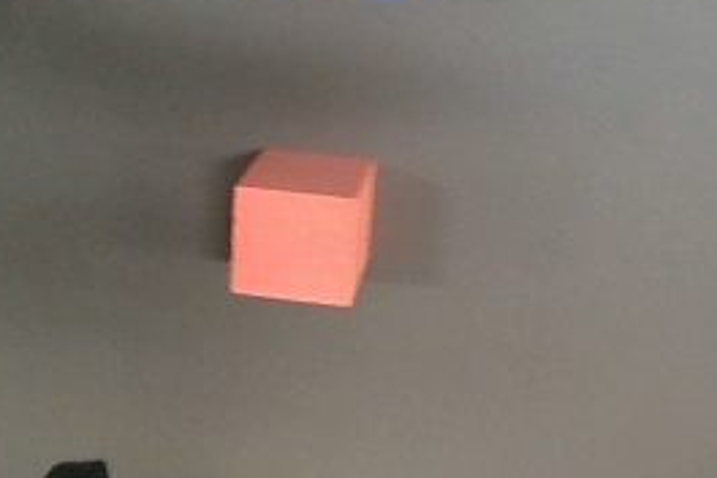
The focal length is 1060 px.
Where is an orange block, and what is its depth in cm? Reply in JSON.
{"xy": [302, 205], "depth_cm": 52.4}
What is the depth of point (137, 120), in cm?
57.4
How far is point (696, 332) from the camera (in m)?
0.598
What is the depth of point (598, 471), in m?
0.628
